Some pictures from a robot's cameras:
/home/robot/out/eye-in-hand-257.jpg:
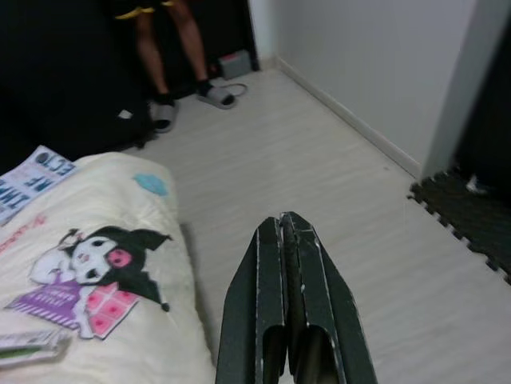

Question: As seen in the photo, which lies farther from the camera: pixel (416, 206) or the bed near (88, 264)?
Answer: Pixel (416, 206)

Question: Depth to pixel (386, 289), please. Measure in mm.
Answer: 895 mm

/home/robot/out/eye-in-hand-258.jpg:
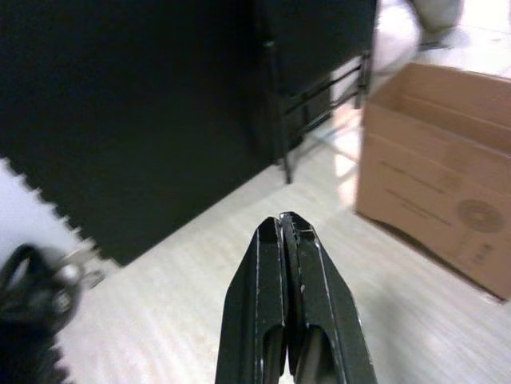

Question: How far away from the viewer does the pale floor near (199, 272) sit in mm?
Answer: 945 mm

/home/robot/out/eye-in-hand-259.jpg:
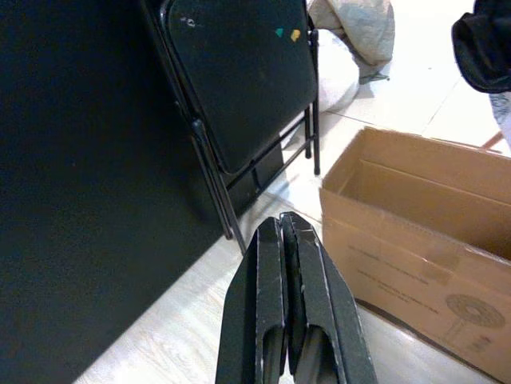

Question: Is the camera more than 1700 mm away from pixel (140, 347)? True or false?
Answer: False

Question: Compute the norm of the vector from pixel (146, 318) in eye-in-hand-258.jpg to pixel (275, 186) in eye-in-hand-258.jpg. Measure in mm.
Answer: 547 mm

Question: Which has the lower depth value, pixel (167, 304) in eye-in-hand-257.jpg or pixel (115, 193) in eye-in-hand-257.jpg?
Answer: Pixel (167, 304) in eye-in-hand-257.jpg

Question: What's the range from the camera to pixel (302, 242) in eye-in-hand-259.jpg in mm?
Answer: 84 mm

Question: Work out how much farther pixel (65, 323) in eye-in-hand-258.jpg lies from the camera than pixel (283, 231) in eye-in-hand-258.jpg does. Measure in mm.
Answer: 822 mm

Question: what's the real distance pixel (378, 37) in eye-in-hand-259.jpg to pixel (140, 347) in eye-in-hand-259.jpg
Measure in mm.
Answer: 1292 mm

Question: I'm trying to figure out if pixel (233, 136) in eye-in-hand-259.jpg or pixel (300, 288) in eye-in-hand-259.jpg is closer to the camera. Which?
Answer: Pixel (300, 288) in eye-in-hand-259.jpg

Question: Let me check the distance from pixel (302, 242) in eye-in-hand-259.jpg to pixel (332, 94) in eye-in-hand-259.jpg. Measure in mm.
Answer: 1193 mm

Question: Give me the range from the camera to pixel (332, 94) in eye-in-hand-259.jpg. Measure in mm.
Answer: 1190 mm

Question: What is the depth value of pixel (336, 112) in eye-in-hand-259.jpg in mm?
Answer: 1314 mm

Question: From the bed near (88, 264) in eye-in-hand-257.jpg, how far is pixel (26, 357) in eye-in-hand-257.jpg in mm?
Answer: 152 mm

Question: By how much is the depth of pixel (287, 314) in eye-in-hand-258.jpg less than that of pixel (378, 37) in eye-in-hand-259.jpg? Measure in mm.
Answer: 1153 mm

